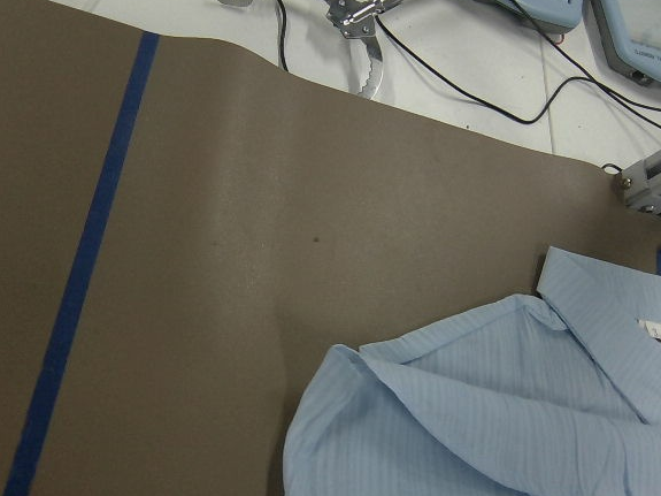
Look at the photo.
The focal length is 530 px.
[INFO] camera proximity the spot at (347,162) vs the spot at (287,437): The spot at (287,437).
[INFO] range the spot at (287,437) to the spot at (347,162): 6.9 in.
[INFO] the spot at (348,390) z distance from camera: 11.3 in.
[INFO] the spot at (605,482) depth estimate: 12.6 in.
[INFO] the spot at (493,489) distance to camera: 11.6 in.
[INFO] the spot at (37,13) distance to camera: 12.3 in.
